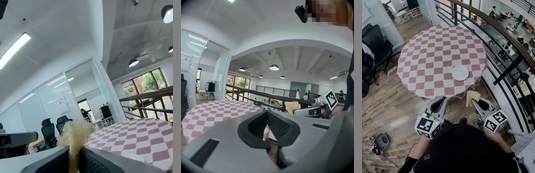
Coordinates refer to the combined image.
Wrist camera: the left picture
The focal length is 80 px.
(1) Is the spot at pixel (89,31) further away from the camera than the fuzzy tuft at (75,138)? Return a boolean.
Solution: true
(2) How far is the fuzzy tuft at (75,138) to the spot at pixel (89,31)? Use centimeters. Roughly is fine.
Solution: approximately 274 centimeters
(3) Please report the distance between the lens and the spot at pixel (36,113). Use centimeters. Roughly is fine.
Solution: approximately 228 centimeters
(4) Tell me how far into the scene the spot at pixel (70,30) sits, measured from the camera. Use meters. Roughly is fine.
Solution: approximately 2.45 meters
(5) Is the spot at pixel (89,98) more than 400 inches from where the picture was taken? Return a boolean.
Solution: false
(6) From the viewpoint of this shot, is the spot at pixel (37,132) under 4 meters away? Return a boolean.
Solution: true
